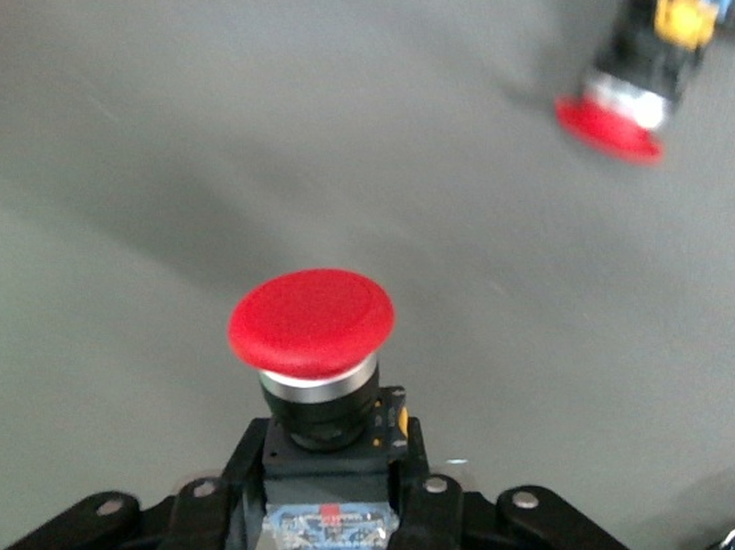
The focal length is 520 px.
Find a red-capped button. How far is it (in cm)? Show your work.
Location: (309, 324)
Edges: (230, 324), (392, 324)
Apparent size = 392 − 230 = 162 px
True size ≈ 3.8 cm
Depth = focal length × true size ÷ apparent size = 520 × 3.8 ÷ 162 = 12.2 cm
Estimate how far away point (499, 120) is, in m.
0.190
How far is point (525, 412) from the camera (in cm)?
26.3
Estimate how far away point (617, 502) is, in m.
0.291
